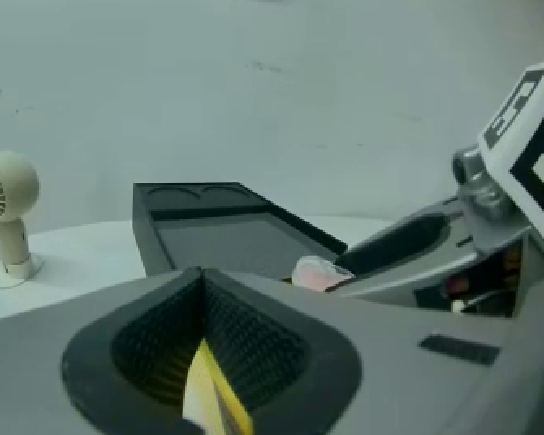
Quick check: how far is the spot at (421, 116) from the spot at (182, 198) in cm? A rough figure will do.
67 cm
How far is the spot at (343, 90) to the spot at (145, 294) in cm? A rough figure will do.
59 cm
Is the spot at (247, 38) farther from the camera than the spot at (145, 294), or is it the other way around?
the spot at (247, 38)
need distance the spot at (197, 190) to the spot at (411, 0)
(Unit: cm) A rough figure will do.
76 cm
